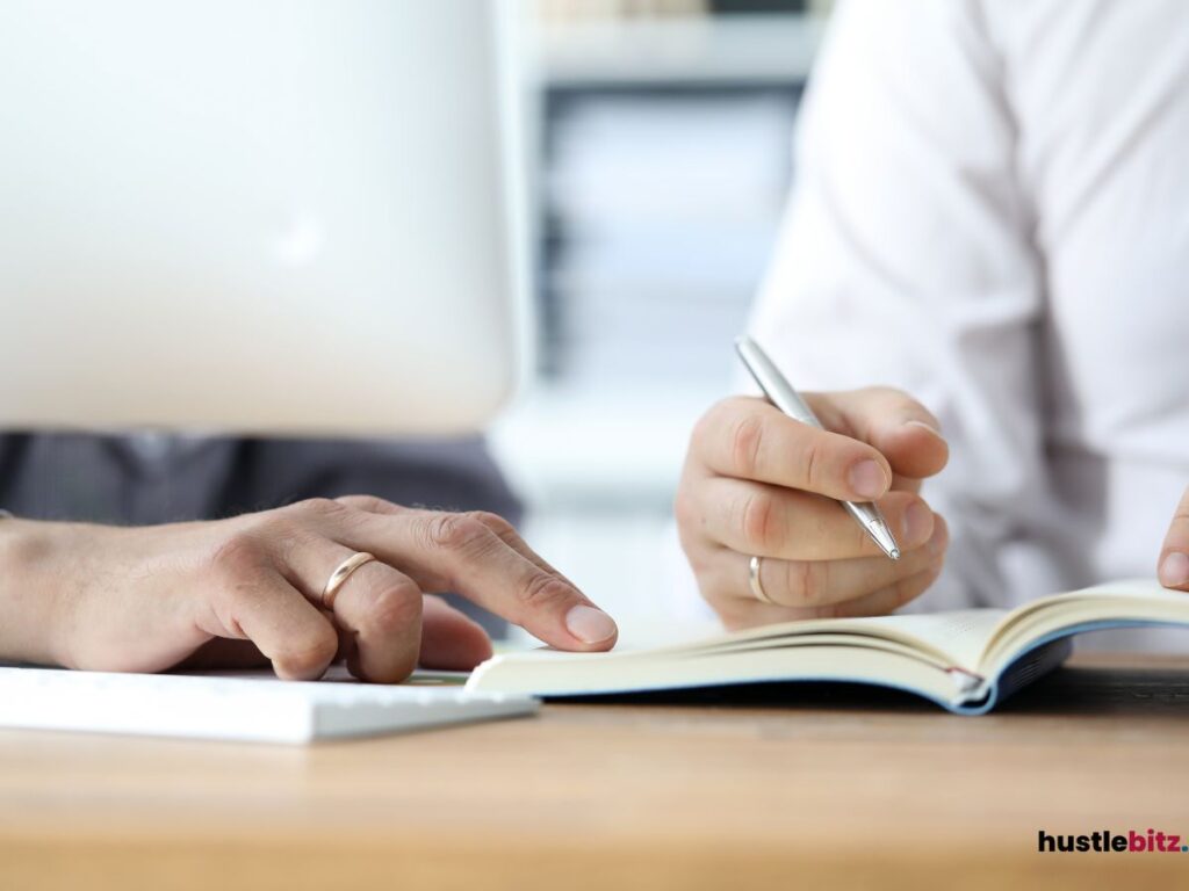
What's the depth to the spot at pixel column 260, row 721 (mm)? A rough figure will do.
623 mm

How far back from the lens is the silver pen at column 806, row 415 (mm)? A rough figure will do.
813 mm

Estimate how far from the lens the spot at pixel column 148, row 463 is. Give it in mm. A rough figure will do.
1049 mm

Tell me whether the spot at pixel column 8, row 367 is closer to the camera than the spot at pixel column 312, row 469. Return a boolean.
True

